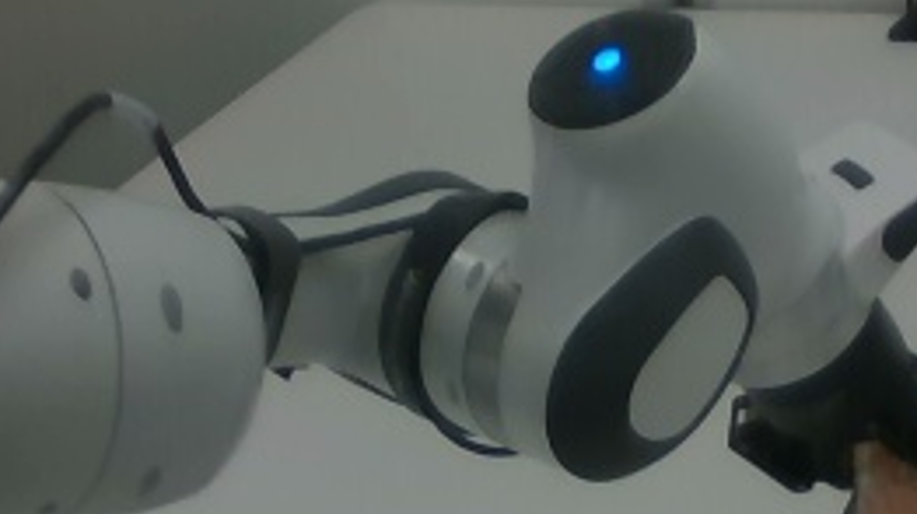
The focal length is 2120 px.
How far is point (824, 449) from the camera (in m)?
1.02
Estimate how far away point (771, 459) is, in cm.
104.3
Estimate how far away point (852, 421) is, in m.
0.96
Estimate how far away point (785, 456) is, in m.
1.04
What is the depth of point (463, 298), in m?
0.84
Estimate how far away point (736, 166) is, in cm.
82.4
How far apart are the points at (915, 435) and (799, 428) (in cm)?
8.1
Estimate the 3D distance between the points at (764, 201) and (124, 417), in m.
0.31
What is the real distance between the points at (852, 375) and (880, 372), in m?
0.02
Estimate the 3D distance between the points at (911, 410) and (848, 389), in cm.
5.7
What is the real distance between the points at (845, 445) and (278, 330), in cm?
31.7
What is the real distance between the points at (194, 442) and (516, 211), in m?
0.24
